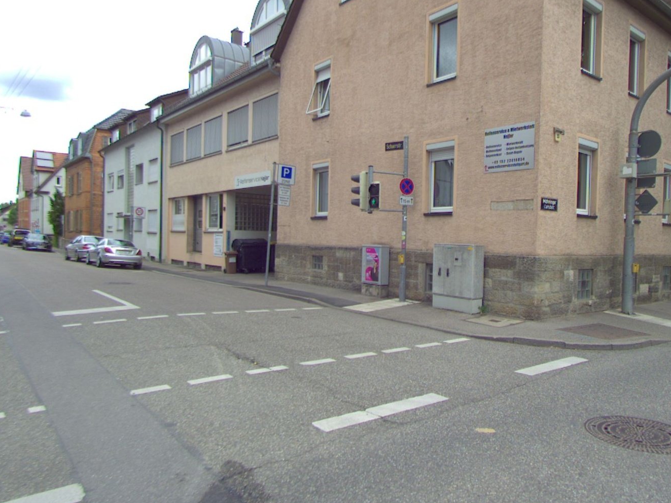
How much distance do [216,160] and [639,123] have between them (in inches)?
648

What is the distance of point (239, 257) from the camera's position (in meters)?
21.8

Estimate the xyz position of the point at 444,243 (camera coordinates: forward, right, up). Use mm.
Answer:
(10921, 2385, 164)

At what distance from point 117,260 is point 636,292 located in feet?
65.5

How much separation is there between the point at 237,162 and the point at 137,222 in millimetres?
14412

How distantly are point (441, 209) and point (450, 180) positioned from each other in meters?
0.80

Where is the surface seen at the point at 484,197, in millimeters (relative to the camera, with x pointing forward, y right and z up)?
(10637, 3202, 1111)

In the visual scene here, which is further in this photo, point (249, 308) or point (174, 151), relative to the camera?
point (174, 151)

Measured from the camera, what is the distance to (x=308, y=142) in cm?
1609

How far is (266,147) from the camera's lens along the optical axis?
18846mm

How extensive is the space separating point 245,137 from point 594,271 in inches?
553

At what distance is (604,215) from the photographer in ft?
36.7

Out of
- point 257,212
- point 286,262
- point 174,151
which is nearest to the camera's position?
point 286,262

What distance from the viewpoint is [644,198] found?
10.9 meters

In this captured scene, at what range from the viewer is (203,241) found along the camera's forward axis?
23.8 metres

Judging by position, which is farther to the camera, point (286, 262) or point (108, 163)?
point (108, 163)

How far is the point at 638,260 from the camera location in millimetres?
11116

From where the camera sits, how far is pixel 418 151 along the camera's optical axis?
12154 mm

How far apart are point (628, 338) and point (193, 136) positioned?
21.4 metres

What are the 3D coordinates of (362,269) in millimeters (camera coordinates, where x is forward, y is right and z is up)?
(13398, 746, -464)

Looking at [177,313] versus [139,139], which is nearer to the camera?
[177,313]

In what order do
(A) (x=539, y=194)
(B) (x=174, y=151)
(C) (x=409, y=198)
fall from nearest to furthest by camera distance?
(A) (x=539, y=194)
(C) (x=409, y=198)
(B) (x=174, y=151)

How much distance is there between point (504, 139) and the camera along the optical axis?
10181mm
